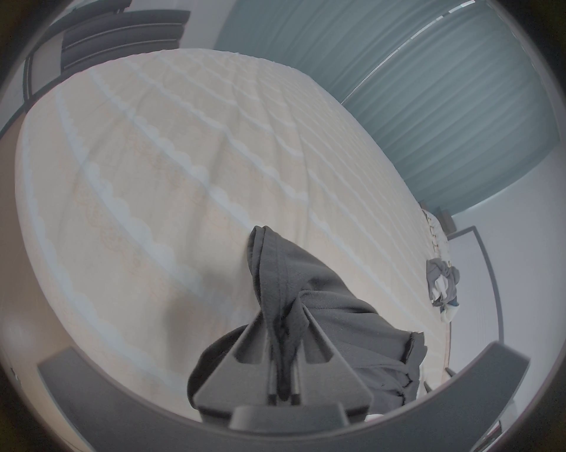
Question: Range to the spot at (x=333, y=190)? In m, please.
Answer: 0.264 m

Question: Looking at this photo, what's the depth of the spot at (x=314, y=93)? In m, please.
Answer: 0.585 m

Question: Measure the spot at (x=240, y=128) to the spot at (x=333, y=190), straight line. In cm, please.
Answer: 18.5 cm

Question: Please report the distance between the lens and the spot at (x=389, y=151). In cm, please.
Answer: 120.0 cm

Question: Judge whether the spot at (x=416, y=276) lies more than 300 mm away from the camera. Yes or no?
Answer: yes

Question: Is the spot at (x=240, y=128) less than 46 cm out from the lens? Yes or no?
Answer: yes

